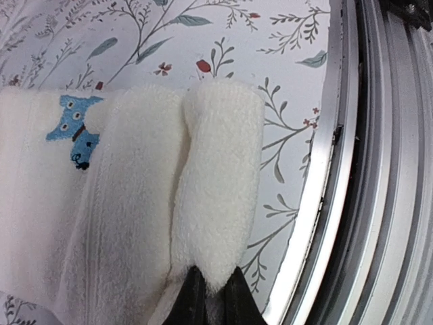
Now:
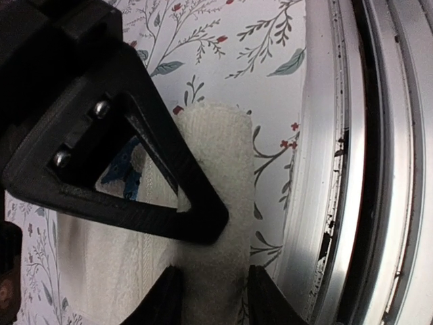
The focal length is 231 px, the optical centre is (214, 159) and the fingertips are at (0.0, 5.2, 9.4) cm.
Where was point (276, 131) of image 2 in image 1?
[300, 110]
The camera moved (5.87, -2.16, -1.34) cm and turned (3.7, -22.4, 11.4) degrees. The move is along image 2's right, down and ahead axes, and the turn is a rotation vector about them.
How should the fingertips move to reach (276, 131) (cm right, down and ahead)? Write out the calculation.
Same point in image 1: (300, 110)
Lens distortion: small
With the camera's turn undone = (300, 110) rotated by (-3.7, 22.4, -11.4) degrees = (410, 85)
Shift in x = 410 - 276 = 134 px
Pixels from centre = 410 - 214 = 196 px
Depth = (focal length * move right - pixels from centre * move ahead) / shift = (231 * 5.87 - 196 * (-1.34)) / 134 = (1355.97 - (-262.64)) / 134 = 1618.61 / 134 = 12.1 cm
Right of the camera = (x - centre x) * depth / focal length = (276 - 214) * 12.1 / 231 = 3.2 cm
Down from the camera = (y - centre y) * depth / focal length = (131 - 159) * 12.1 / 231 = -1.5 cm
From the fingertips = (right, down, depth) - fingertips = (3.2, -1.5, 12.1) - (0.0, 5.2, 9.4) = (3.2, -6.7, 2.7) cm
Between the fingers? no
